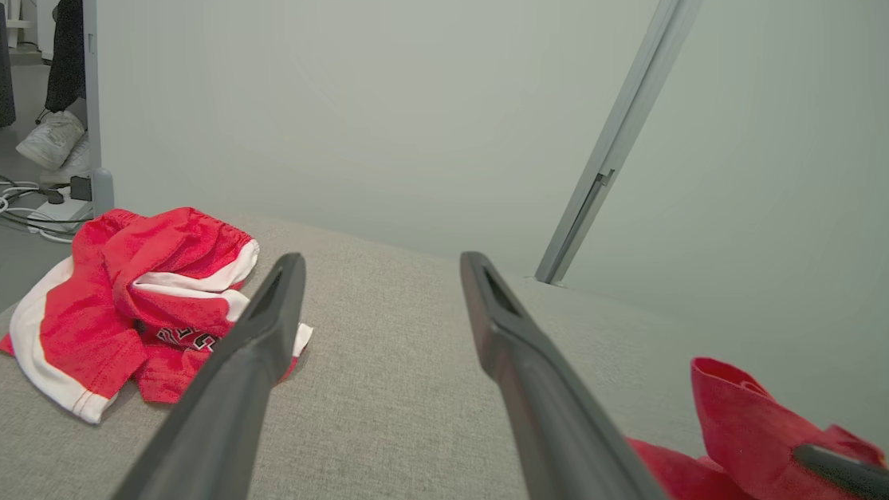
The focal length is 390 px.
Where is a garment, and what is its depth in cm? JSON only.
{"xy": [123, 316], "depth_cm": 26.3}
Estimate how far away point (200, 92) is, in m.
0.717
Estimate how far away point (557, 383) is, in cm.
6.6
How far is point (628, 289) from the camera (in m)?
0.836
